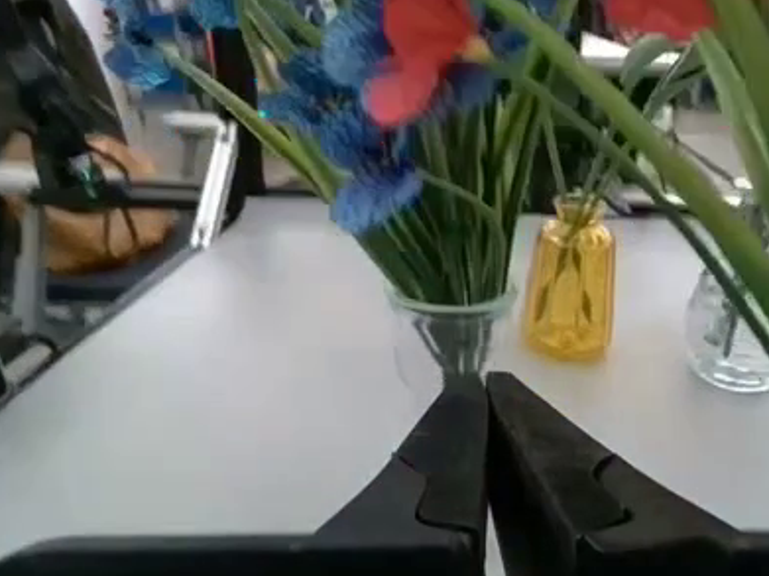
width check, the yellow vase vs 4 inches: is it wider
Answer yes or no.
no

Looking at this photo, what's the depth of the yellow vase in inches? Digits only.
17.3

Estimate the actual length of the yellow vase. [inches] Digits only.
4.5

